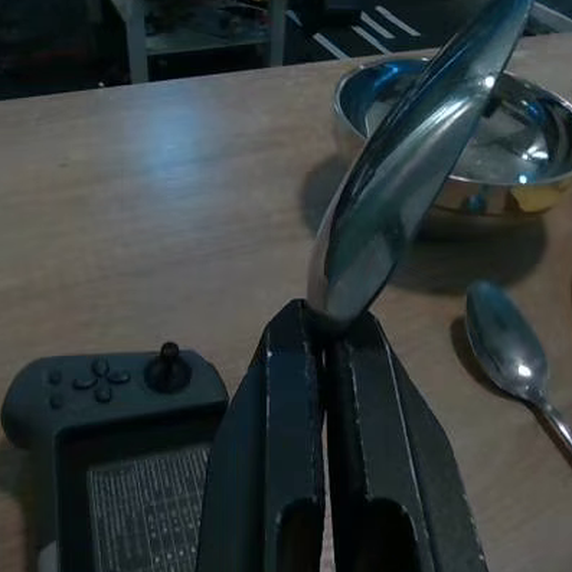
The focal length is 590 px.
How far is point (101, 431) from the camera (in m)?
0.23
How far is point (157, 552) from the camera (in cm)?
19.9
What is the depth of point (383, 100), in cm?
42.5
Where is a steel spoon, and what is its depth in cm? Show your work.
Location: (418, 140)
Edges: (380, 123), (453, 166)
Apparent size = sqrt((453 - 380)**2 + (166 - 123)**2) = 85 px
Physical size ~ 1.2 cm
Depth = focal length * physical size / apparent size = 590 * 1.2 / 85 = 8.3 cm
